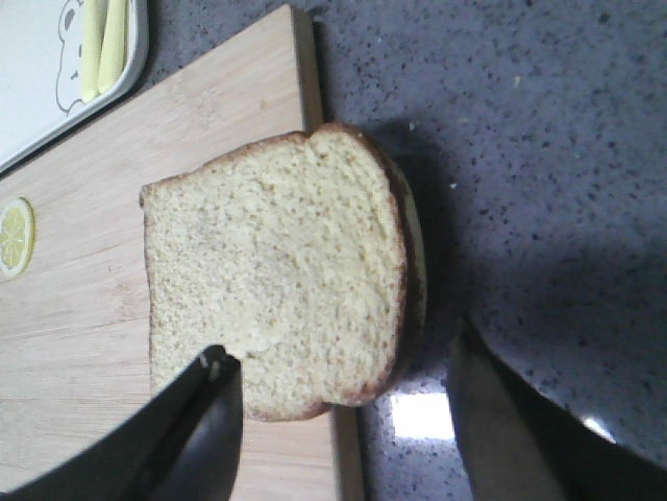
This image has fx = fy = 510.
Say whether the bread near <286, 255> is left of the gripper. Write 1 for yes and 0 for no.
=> 1
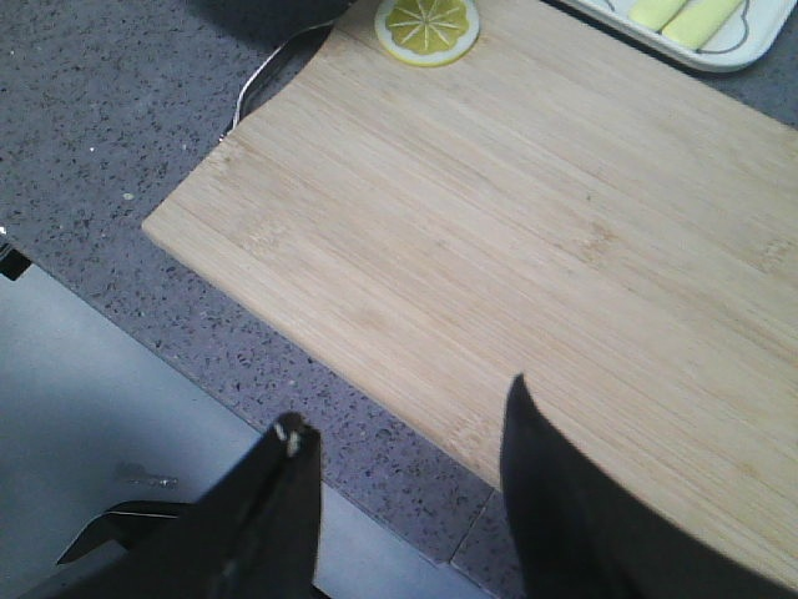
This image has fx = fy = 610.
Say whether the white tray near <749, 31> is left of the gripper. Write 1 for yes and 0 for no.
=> 0
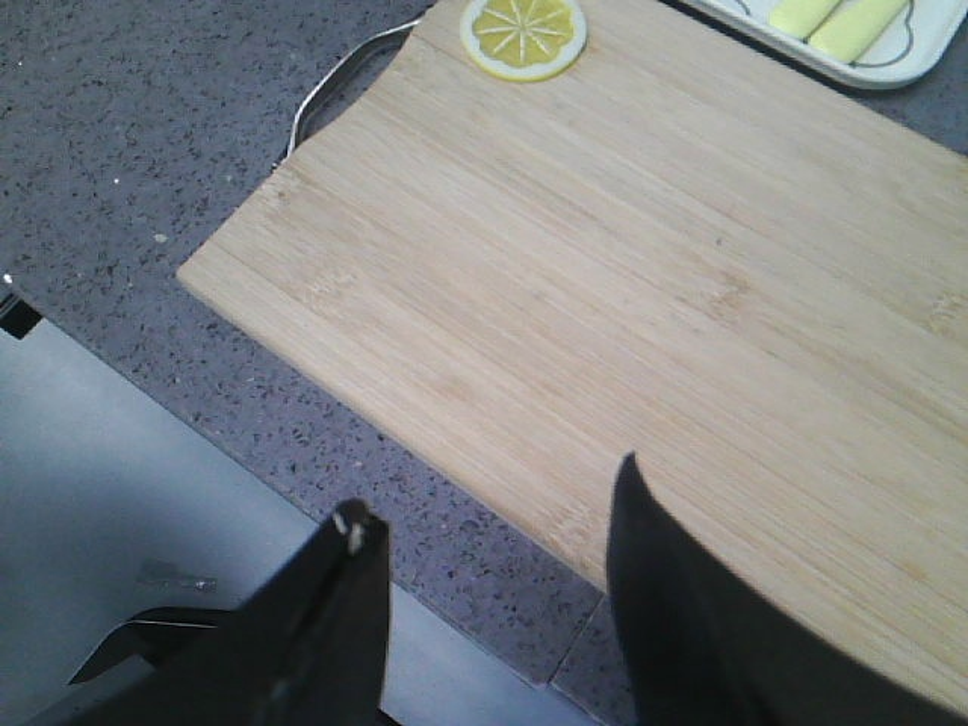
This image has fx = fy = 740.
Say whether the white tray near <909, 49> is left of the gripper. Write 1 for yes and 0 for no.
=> 0
